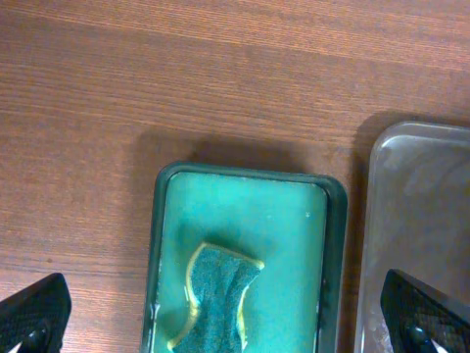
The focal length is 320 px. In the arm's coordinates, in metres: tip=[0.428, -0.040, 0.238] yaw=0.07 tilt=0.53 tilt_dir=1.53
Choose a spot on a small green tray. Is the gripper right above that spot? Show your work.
Small green tray: at (326, 182)
Going straight down, the gripper lands at: (211, 226)
Gap right in the picture ≈ 0.118 m
Gap up in the picture ≈ 0.047 m
Picture right, in the arm's axes = (cos(yaw), sin(yaw)) = (cos(0.07), sin(0.07)) = (0.998, 0.070)
Picture up, in the arm's axes = (-sin(yaw), cos(yaw)) = (-0.070, 0.998)
Move = gap right · picture right + gap up · picture up = 0.118 · (0.998, 0.070) + 0.047 · (-0.070, 0.998) = (0.114, 0.055) m
Target = tip + move = (0.428, -0.040) + (0.114, 0.055) = (0.542, 0.015) m
Distance to move = √(0.114² + 0.055²) = 0.127 m
Lined up (within 0.02 m)? 0.127 ≥ 0.02, so no
